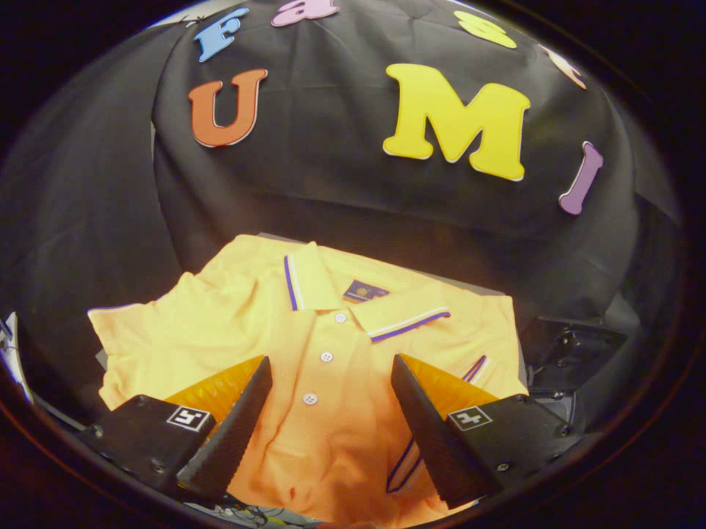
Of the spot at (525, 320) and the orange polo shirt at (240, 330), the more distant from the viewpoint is the spot at (525, 320).
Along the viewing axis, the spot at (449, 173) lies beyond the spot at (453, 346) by 34.6cm.
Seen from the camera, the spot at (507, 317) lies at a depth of 21.2cm.
